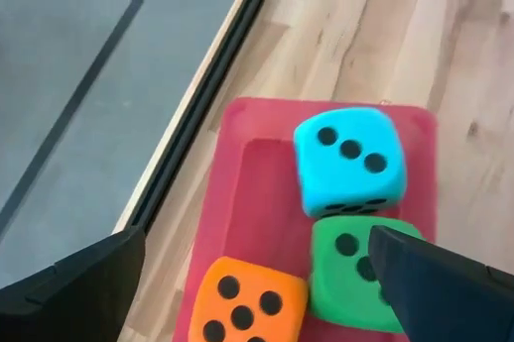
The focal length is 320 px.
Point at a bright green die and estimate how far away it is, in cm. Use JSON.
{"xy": [349, 303], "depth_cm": 22.1}
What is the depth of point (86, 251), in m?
0.08
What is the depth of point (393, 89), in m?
0.35
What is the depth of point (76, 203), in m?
1.38
